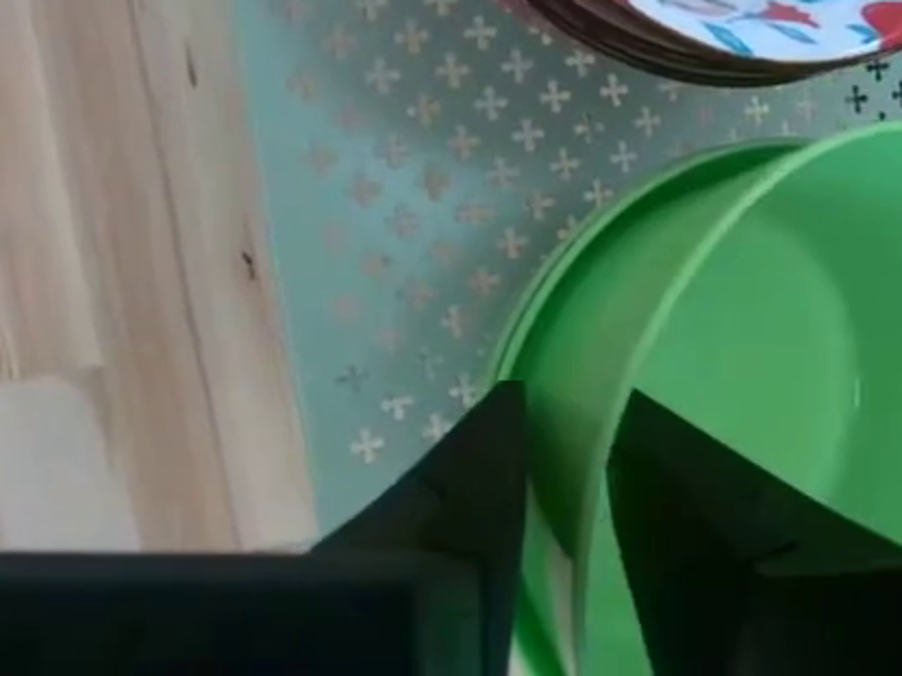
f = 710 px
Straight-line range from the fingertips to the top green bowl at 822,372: 7 cm.
